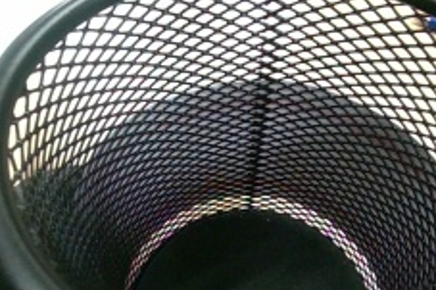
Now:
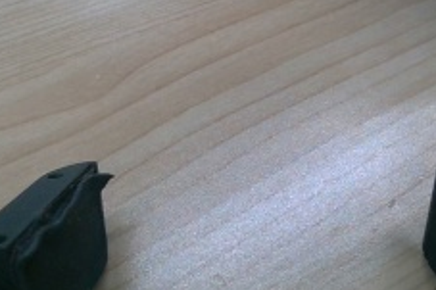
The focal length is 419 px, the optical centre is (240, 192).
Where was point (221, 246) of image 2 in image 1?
out of view
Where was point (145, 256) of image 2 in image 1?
out of view
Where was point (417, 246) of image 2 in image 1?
out of view
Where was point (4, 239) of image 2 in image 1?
on the gripper
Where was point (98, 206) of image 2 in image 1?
out of view
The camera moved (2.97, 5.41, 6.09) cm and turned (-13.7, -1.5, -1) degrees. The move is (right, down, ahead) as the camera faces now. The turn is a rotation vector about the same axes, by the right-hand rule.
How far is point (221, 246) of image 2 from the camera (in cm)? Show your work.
In image 1: out of view, so can't triangulate
Estimated depth ≈ 10.6 cm
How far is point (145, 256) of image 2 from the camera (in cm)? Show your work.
In image 1: out of view, so can't triangulate
Estimated depth ≈ 10.4 cm
